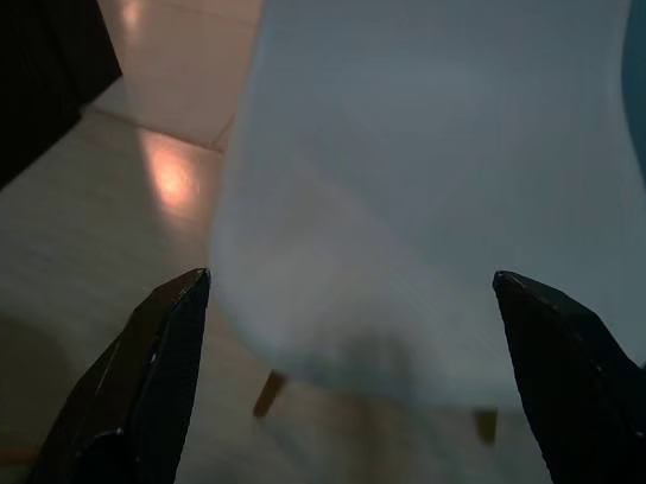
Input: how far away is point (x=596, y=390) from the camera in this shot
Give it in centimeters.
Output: I'd estimate 7.5 centimeters.
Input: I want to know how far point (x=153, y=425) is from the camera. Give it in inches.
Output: Around 3.0 inches.
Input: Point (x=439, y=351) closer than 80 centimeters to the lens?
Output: yep
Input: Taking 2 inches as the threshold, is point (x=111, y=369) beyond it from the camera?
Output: yep
